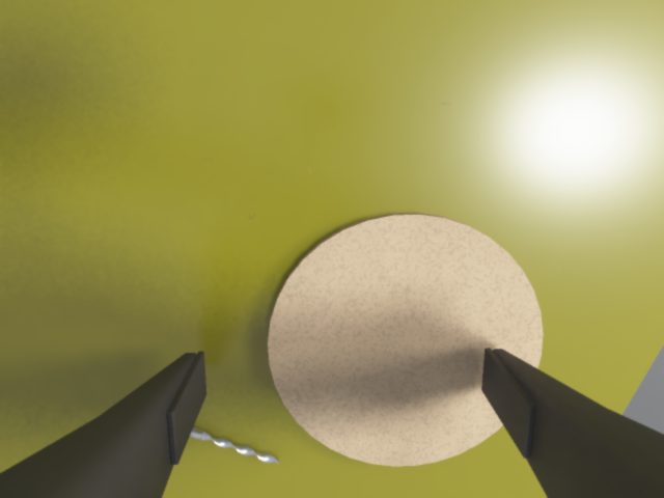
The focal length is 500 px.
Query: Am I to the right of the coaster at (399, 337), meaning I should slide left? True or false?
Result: False.
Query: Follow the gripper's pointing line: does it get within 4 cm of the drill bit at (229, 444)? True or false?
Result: False.
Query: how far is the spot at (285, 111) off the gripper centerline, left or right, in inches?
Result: Maybe 0.8 in left.
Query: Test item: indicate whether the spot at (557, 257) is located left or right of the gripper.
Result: Pretty sure it's right.
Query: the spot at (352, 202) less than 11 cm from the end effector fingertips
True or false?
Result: True.
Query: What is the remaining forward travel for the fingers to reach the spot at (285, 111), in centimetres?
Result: The spot at (285, 111): 0.7 cm.
